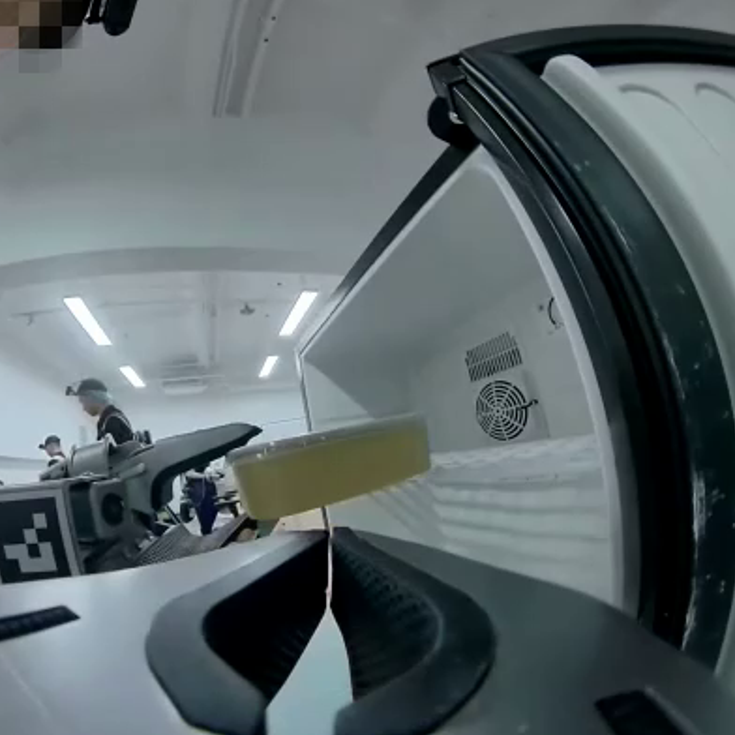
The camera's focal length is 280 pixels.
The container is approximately 1.9in in width.
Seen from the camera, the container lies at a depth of 7.0in.
